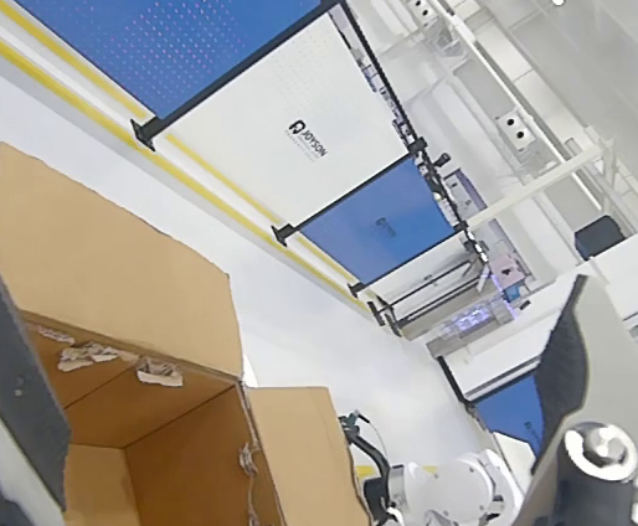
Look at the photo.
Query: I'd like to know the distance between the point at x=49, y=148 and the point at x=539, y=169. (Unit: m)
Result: 5.97 metres
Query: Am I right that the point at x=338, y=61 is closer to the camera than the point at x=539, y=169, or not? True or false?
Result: True
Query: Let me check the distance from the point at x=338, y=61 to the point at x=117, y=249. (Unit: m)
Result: 2.63 metres
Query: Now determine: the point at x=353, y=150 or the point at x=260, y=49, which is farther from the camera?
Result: The point at x=353, y=150
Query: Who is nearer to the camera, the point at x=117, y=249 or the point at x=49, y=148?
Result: The point at x=117, y=249
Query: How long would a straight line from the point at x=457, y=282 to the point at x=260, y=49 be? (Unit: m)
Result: 3.81 metres
